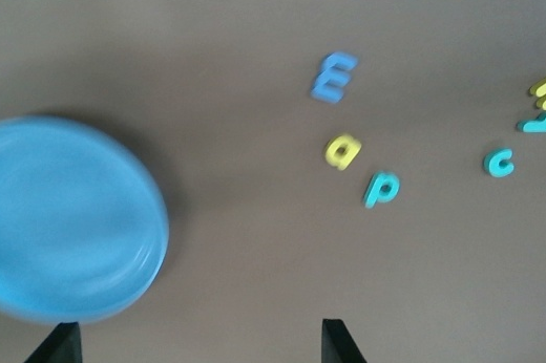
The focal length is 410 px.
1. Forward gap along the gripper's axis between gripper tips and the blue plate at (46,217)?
Approximately 20.0 cm.
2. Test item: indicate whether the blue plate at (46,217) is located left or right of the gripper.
Looks like left.
